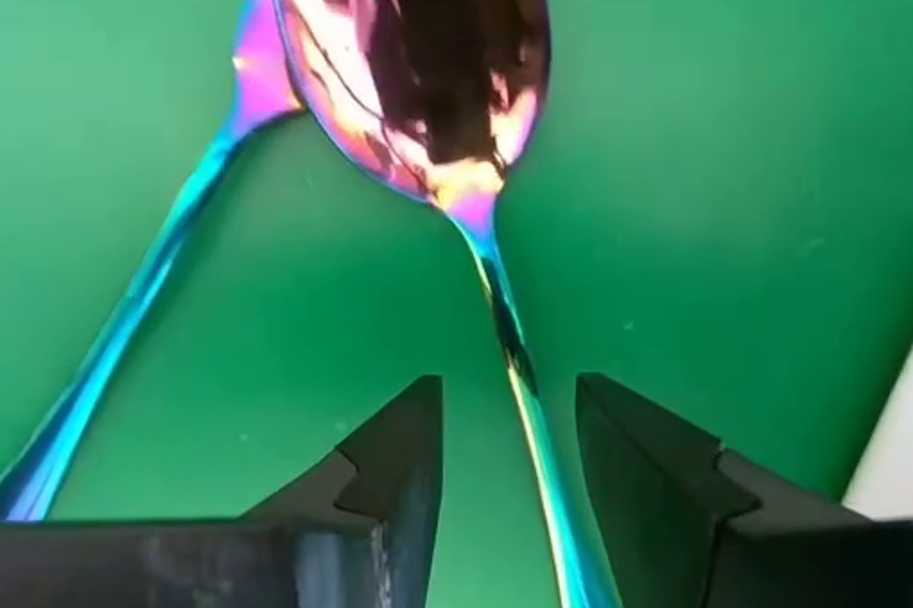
- vertical aim offset for the iridescent spoon at (17, 503), gripper frame: 3.3 centimetres down.
- the iridescent spoon at (17, 503) distance from viewpoint: 13.2 centimetres.
- required lateral move for the iridescent spoon at (17, 503): Left.
